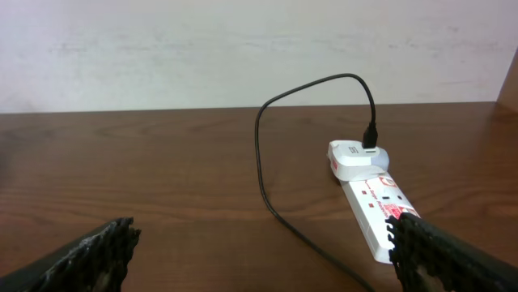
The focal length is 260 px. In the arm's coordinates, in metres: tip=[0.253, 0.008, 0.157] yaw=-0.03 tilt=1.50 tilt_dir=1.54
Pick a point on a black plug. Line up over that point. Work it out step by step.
Black plug: pixel (369, 141)
Where the gripper would land: below the image
Error right in the image ≈ 0.142 m
Error up in the image ≈ 0.234 m
Image right, in the arm's axes = (cos(yaw), sin(yaw)) = (cos(-0.03), sin(-0.03)) = (1.000, -0.030)
Image up, in the arm's axes = (-sin(yaw), cos(yaw)) = (0.030, 1.000)
Move = error right × image right + error up × image up = 0.142 × (1.000, -0.030) + 0.234 × (0.030, 1.000) = (0.149, 0.230) m
Goal = tip + move = (0.253, 0.008) + (0.149, 0.230) = (0.402, 0.238) m
Length of the move = √(0.149² + 0.230²) = 0.274 m
Already lined up (within 0.02 m)? 0.274 ≥ 0.02, so no
